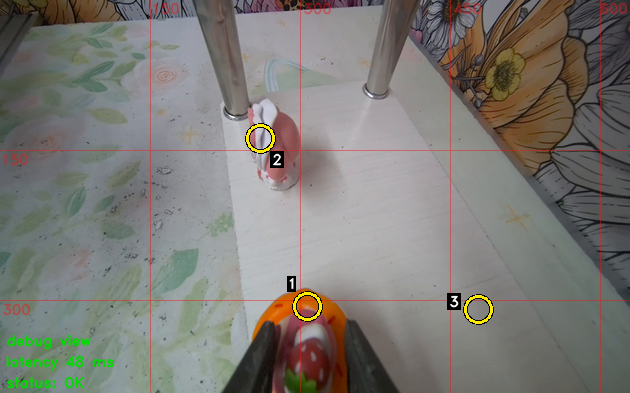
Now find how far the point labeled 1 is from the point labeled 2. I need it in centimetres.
10.0

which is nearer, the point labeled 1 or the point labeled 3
point labeled 1

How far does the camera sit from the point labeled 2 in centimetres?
14.4

